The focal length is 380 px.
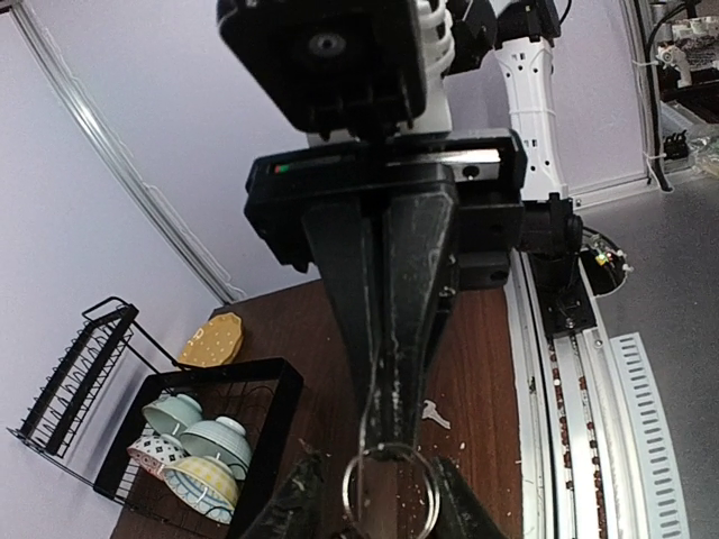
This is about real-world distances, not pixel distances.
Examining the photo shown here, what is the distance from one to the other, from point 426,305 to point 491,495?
0.338m

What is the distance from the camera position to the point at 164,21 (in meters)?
0.499

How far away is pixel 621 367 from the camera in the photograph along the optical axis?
14.20 inches

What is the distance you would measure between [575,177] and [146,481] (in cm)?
96.4

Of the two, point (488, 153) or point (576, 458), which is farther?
point (576, 458)

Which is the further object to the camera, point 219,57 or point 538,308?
point 219,57

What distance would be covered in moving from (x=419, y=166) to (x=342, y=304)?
0.049 metres

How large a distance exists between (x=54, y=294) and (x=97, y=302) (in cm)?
9.8

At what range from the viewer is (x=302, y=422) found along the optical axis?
522 mm

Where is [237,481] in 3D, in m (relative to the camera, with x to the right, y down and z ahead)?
(-0.190, 0.286, 0.464)

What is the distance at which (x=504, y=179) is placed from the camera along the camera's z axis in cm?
12.5

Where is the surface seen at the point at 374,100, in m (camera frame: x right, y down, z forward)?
(0.001, -0.041, 0.079)

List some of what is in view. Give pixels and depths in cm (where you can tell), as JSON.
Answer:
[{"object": "silver key", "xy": [435, 417], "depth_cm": 43.9}, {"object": "wire", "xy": [363, 429]}]

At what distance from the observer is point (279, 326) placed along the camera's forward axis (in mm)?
731

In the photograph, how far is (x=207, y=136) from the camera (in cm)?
66.0

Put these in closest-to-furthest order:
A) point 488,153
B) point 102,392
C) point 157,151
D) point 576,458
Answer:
point 488,153 → point 576,458 → point 102,392 → point 157,151

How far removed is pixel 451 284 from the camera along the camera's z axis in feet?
0.438

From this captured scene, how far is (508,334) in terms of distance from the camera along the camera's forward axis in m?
0.479
